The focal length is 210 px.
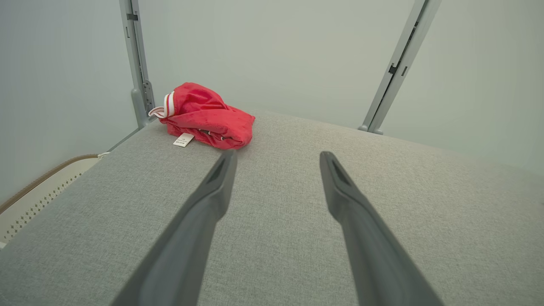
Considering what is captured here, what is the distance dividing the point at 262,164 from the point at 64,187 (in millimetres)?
589

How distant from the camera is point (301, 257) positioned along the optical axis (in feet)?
0.769

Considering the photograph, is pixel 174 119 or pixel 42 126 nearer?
pixel 174 119

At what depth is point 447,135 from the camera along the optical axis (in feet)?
2.741

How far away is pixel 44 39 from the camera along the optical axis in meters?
0.450

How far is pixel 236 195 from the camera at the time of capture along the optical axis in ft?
0.944

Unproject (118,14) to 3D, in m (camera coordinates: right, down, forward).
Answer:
(-0.492, -0.425, 0.645)

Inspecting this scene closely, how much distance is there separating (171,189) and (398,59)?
0.836 meters

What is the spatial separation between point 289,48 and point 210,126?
56.7 cm

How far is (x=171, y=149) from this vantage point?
35.3cm

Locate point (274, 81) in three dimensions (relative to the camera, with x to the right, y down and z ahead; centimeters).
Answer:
(1.5, -26.2, 84.0)

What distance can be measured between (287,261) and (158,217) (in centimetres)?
16.1

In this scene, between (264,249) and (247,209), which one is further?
(247,209)

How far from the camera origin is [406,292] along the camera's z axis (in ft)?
0.158

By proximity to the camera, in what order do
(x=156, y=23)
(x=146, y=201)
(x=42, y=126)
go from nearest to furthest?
(x=146, y=201) < (x=42, y=126) < (x=156, y=23)

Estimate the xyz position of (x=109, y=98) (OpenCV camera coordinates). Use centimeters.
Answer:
(-54.0, -15.9, 67.8)

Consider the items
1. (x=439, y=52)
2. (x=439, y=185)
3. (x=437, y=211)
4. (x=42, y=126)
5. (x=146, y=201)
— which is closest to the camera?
(x=146, y=201)

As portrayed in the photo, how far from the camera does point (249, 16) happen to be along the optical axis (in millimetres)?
731

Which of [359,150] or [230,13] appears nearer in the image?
[359,150]

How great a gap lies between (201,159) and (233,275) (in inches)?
7.27

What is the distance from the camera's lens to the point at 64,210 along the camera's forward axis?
0.809 feet

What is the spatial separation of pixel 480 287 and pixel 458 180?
0.751ft

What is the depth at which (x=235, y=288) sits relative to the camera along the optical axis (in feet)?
0.675
